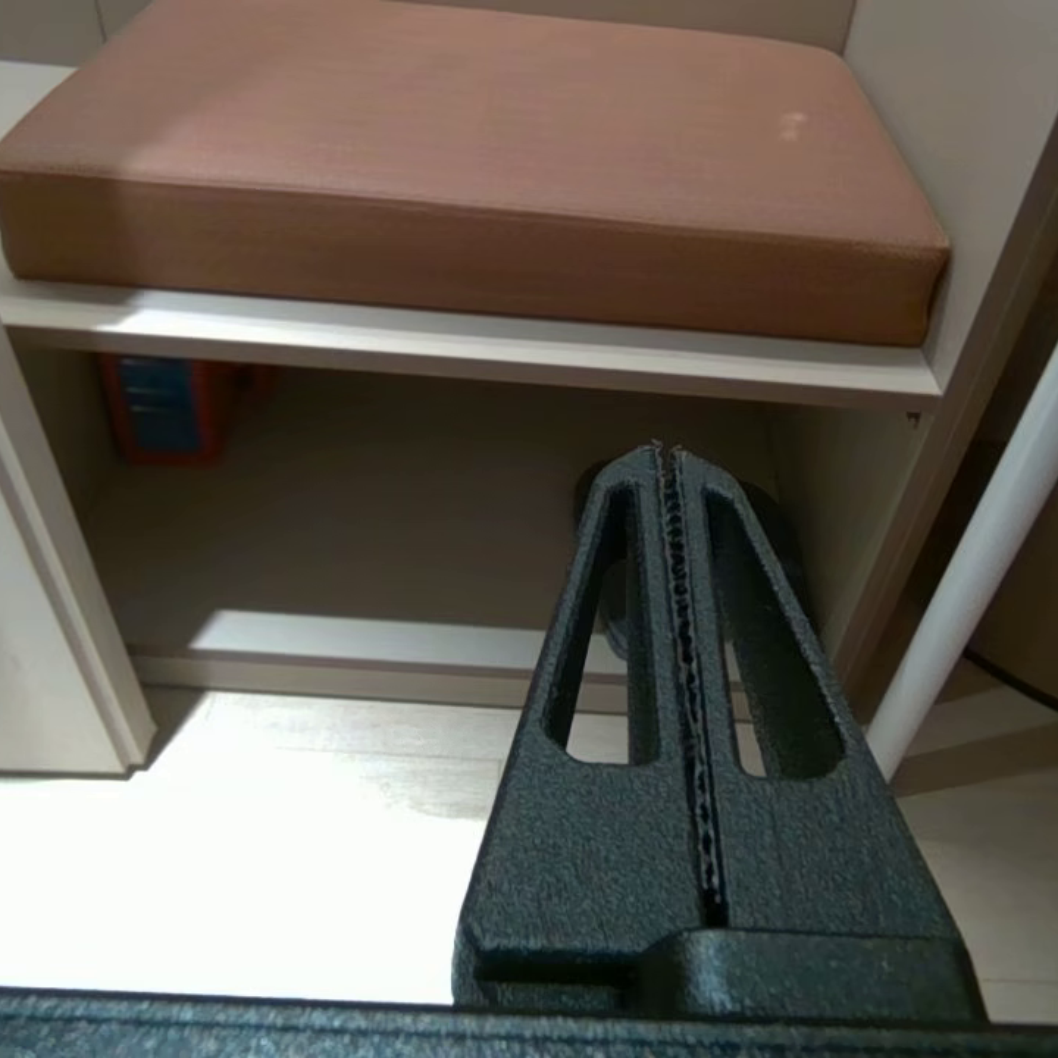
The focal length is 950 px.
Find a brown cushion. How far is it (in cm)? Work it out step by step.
Pixel: (373, 152)
Opposite edges: (18, 124), (921, 194)
Span in pixels = √((921 - 18)² + (194 - 124)²) = 906 px
True span ≈ 65.7 cm
Depth = focal length × true span / span in pixels = 950 × 65.7 / 906 = 68.9 cm
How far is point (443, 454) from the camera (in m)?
1.13
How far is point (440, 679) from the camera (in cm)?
94.3
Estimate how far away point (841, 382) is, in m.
0.68
